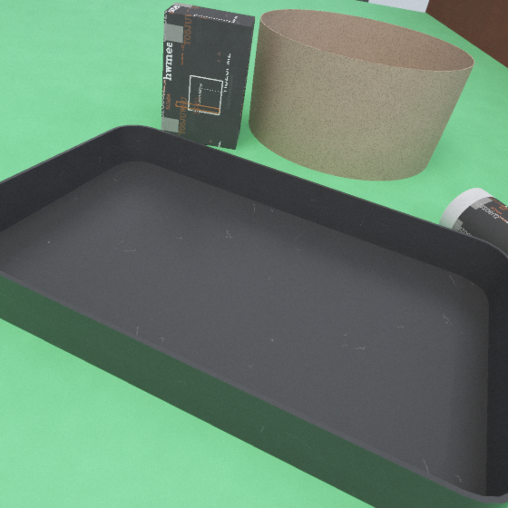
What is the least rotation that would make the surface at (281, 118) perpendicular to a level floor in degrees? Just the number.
2
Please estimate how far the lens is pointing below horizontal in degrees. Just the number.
37
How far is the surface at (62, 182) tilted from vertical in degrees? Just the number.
0
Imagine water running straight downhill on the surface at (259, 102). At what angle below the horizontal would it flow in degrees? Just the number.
88
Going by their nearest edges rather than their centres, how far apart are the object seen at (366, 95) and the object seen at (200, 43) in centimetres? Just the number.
1
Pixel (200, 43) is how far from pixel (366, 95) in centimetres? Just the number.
17
